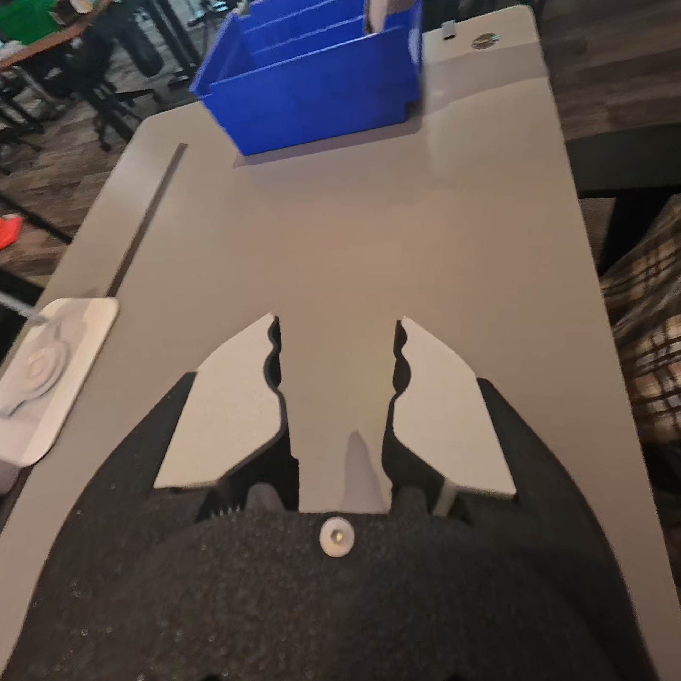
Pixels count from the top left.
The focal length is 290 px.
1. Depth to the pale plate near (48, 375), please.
37.6cm
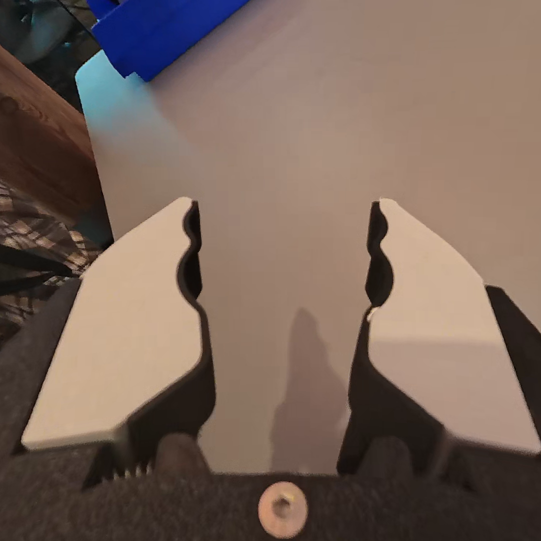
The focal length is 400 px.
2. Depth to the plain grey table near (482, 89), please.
30.7cm
